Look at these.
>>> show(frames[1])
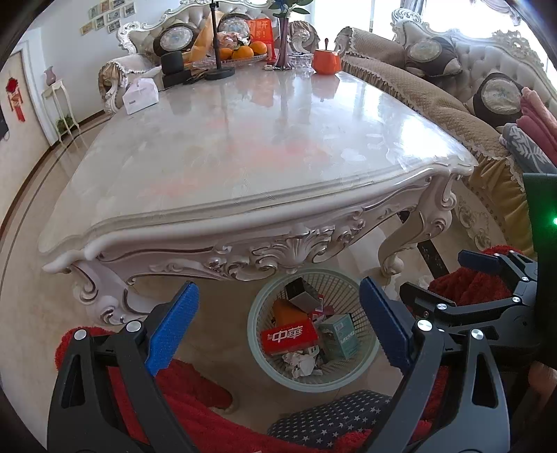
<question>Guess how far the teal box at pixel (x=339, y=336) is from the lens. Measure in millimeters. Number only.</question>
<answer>352</answer>
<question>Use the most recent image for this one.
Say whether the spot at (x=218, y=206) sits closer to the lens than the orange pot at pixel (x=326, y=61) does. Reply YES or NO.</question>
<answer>YES</answer>
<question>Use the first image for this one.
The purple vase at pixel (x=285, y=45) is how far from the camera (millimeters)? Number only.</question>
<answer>505</answer>
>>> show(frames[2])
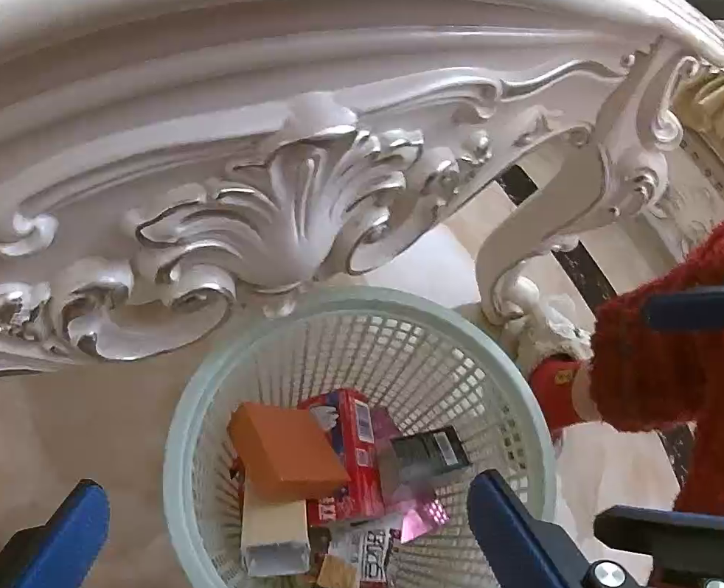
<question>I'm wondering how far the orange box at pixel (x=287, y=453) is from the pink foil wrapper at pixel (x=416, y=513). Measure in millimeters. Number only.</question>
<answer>122</answer>
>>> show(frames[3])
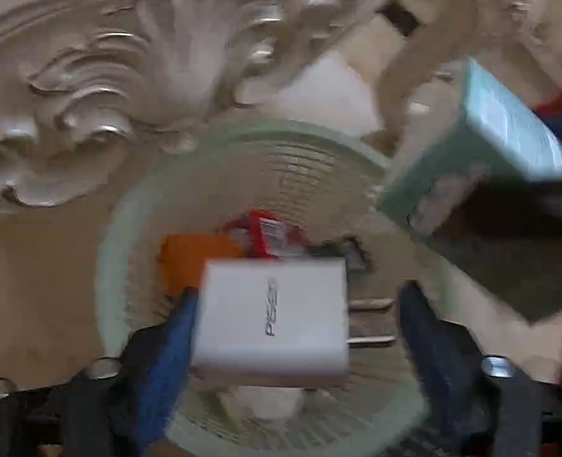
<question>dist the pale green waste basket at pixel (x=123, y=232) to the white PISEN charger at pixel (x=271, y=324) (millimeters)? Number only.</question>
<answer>180</answer>
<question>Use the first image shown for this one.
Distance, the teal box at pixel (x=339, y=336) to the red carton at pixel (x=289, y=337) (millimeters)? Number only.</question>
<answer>95</answer>
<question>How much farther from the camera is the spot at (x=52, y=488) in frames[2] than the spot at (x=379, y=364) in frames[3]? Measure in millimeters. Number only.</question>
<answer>61</answer>
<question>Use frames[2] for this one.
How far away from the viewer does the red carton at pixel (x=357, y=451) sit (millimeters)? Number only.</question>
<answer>331</answer>
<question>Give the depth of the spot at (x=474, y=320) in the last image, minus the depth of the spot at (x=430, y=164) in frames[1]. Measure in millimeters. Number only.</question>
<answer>266</answer>
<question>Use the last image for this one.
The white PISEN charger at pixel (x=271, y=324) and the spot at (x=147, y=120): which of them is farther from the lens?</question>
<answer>spot at (x=147, y=120)</answer>
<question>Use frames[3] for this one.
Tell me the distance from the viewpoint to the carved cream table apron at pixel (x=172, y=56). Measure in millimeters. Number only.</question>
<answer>148</answer>
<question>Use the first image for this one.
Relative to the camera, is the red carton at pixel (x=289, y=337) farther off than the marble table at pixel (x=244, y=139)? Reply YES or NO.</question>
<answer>YES</answer>
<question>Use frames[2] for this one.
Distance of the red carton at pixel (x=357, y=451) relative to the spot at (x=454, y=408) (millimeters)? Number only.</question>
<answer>86</answer>
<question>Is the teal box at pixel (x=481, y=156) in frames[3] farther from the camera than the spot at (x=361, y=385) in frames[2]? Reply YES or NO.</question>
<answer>NO</answer>
